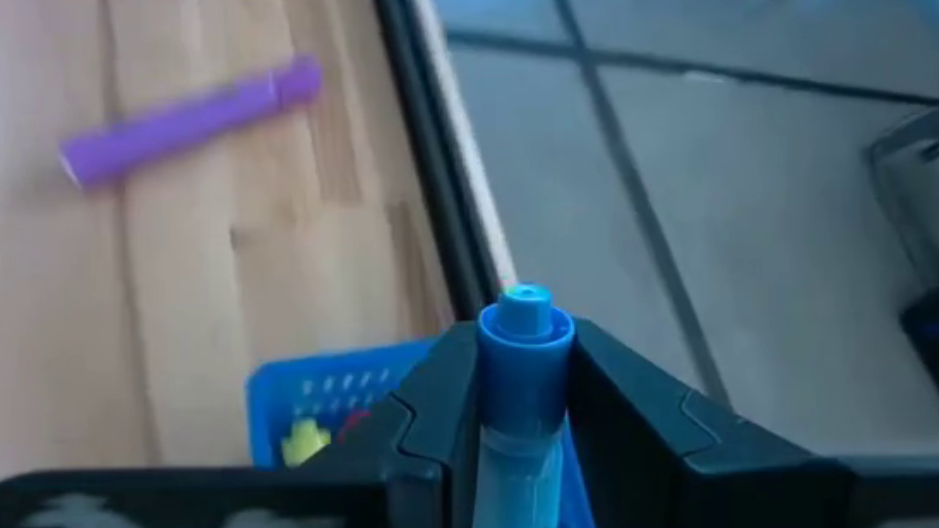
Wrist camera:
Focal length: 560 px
Not the length, the width: how wide is the pink marker at x=107, y=153?
[A] 2.1 centimeters [B] 8.4 centimeters [C] 4.2 centimeters
[A]

Figure out the length of the pink marker at x=107, y=153.
[A] 11.7 centimeters [B] 5.4 centimeters
[A]

Could you work out the distance between the blue marker at x=525, y=330 and the pink marker at x=107, y=153?
[A] 59.0 centimeters [B] 20.6 centimeters [C] 100.0 centimeters [D] 34.8 centimeters
[B]

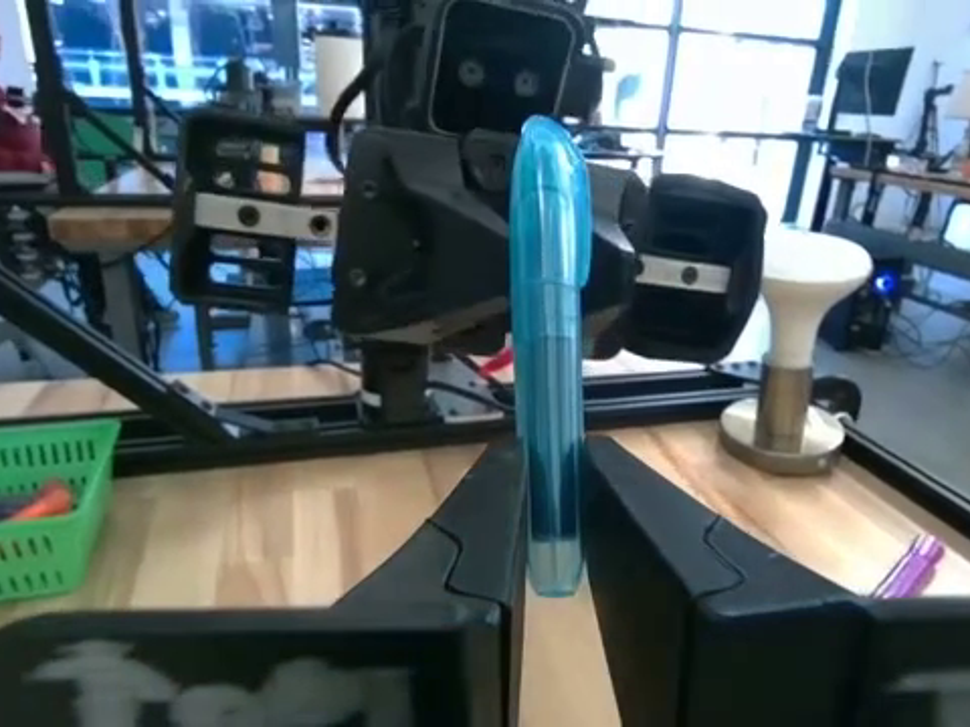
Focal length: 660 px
Not the length, the width: how wide is the blue marker?
[A] 2.1 centimeters [B] 4.3 centimeters [C] 8.7 centimeters [D] 1.0 centimeters
[D]

Figure out the length of the blue marker.
[A] 4.2 centimeters [B] 8.0 centimeters
[B]

